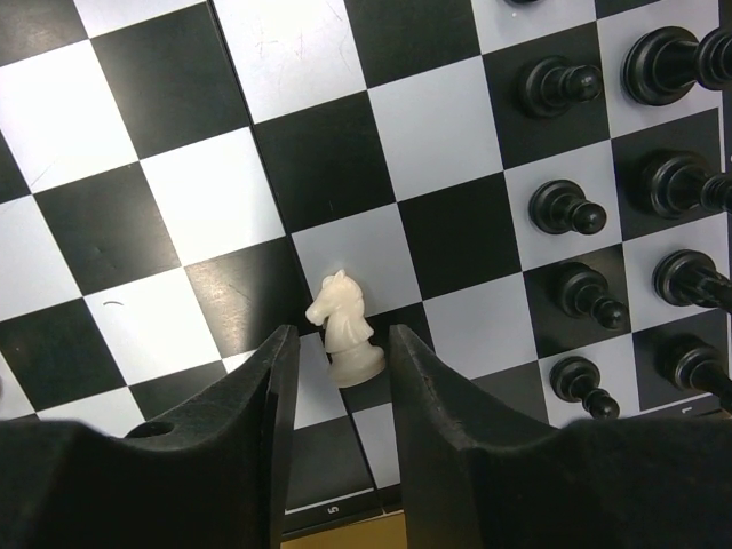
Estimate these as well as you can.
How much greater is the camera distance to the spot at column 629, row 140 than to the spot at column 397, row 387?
2.6 cm
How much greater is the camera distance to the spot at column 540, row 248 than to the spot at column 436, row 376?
5.1 cm
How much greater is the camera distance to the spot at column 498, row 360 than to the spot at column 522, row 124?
2.2 cm
